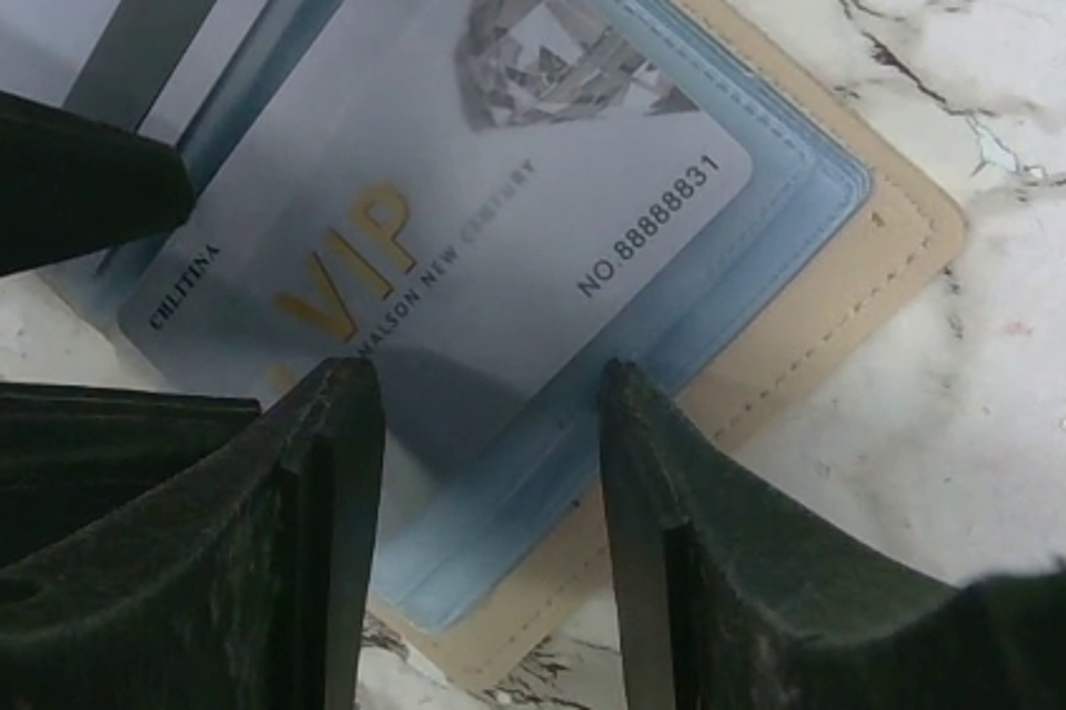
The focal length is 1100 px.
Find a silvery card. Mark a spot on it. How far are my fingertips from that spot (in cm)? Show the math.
Where the fingertips would meet: at (486, 384), depth ≈ 14.9 cm
Silvery card: at (477, 169), depth ≈ 14.8 cm
Ahead = object depth − fingertip depth = 14.8 − 14.9 = -0.1 cm
Right of the fingertips ≈ -0.1 cm
Down from the fingertips ≈ -2.9 cm
Distance = √(ahead² + right² + down²) = √((-0.1)² + (-0.1)² + (-2.9)²) = 2.9 cm
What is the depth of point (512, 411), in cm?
15.7
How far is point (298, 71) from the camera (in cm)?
15.3
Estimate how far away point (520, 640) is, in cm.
17.4
